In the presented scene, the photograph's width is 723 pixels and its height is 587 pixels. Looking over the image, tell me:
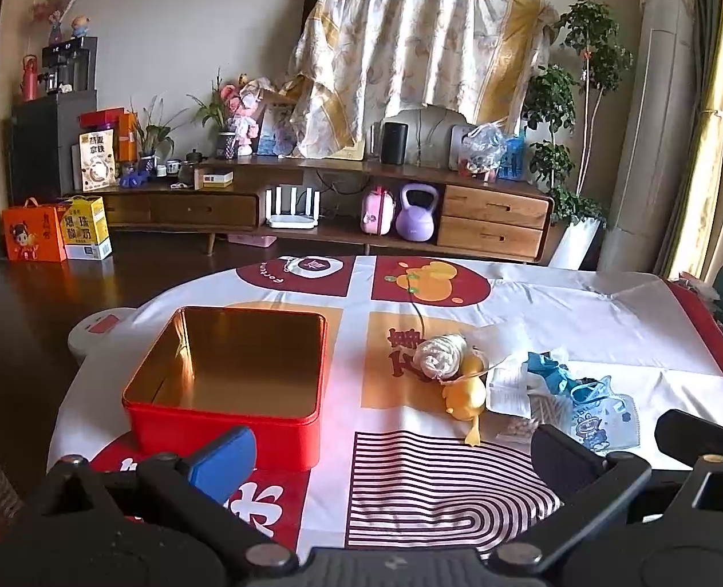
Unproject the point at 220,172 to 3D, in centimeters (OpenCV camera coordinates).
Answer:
(-68.4, -59.0, 194.8)

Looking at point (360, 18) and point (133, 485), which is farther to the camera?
point (360, 18)

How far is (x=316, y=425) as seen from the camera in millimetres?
346

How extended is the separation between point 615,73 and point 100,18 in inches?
111.01

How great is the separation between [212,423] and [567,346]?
0.511 m

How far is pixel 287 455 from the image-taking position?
347 millimetres

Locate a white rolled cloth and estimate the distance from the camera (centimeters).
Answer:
[442,350], 47.5 centimeters

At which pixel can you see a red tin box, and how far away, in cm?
(233, 380), 47.0 cm

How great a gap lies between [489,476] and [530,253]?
1.775 metres

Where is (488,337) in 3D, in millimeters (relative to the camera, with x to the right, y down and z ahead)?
(153, 53, 500)

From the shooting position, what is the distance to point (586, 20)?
1478 millimetres

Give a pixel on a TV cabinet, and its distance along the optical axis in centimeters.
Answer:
[342, 214], 220.4 centimeters

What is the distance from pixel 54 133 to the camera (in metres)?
1.753

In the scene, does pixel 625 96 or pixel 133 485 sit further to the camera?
pixel 625 96

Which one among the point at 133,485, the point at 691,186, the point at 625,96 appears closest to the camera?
the point at 133,485

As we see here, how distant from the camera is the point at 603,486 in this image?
0.246ft

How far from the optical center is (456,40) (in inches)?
69.28

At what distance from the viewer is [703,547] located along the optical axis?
0.042 meters

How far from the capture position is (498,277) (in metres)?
0.813

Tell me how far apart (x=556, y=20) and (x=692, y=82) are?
2.406ft

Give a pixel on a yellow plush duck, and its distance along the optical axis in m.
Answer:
[465,397], 0.425 m

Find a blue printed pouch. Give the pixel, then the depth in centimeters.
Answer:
[605,417], 37.7 centimeters
